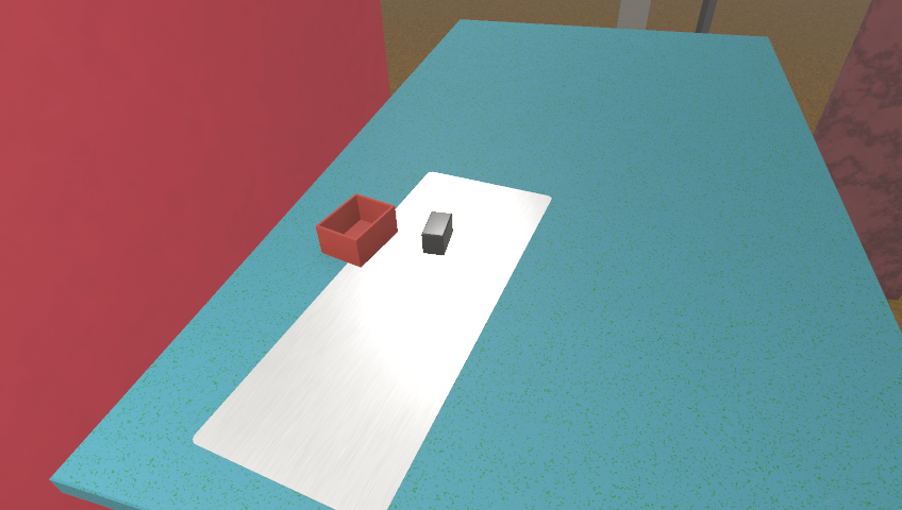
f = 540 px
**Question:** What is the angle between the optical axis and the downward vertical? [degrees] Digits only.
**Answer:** 50

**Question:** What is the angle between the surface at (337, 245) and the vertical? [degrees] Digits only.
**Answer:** 0

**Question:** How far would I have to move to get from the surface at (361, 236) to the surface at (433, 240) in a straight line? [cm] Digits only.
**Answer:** 10

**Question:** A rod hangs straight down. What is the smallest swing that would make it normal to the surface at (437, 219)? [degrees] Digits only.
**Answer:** 0

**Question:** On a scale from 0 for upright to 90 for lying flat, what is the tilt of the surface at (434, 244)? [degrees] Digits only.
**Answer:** 0

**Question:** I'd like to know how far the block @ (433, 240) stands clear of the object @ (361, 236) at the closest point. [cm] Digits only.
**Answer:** 5

